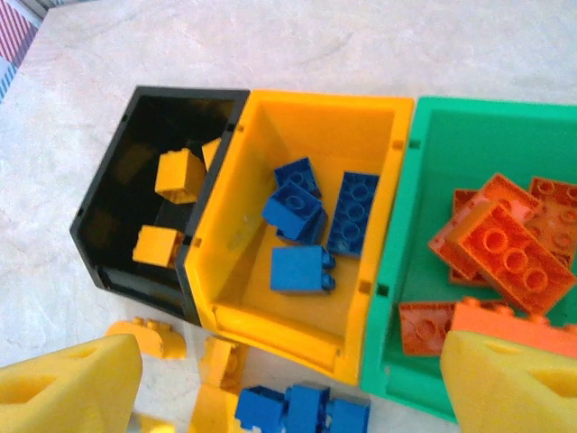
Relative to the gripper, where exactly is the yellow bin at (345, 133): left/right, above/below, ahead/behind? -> 0.042 meters right; 0.014 meters up; 0.191 meters forward
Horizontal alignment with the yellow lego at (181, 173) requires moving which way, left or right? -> Left
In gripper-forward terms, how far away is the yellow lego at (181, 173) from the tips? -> 0.239 meters
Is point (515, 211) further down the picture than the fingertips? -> No
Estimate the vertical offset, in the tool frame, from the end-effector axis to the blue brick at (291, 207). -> 0.037 meters down
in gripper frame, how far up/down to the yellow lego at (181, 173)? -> 0.034 meters down
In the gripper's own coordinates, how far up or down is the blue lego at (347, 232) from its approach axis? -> 0.054 meters down
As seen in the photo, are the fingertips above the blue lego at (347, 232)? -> No
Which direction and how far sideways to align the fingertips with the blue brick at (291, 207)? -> 0.003 meters right
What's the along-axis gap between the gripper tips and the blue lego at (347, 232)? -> 0.165 meters
